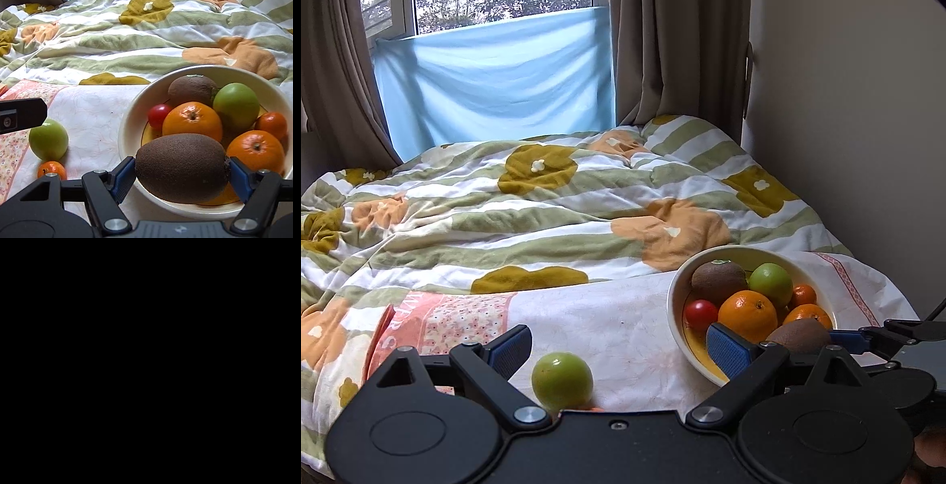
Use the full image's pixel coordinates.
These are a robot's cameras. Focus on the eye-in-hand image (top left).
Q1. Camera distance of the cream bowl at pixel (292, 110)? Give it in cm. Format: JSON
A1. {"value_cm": 20.7}

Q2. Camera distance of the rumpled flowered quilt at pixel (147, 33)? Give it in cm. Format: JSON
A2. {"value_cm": 75.8}

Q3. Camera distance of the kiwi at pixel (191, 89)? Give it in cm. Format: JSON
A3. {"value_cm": 24.8}

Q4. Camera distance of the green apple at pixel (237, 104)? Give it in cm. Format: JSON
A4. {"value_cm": 21.3}

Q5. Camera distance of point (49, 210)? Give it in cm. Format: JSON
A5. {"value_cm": 6.4}

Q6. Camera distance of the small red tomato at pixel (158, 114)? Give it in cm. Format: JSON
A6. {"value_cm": 25.6}

